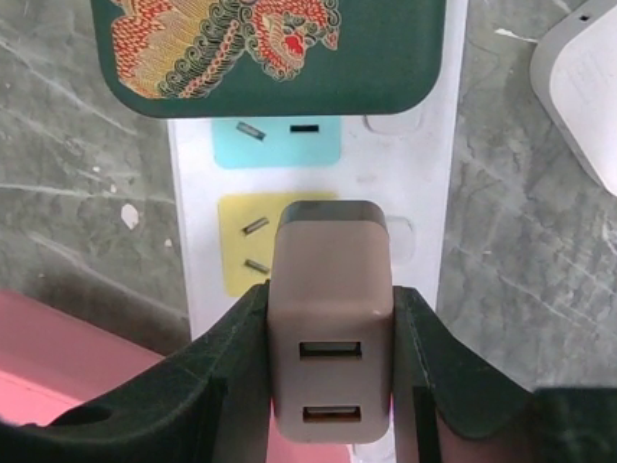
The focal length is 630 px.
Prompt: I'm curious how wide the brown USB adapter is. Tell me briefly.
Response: roughly 2.5 cm

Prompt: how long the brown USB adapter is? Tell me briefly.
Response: I'd guess 5.6 cm.

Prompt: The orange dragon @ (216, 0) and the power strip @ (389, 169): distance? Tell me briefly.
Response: Just about 8.9 cm.

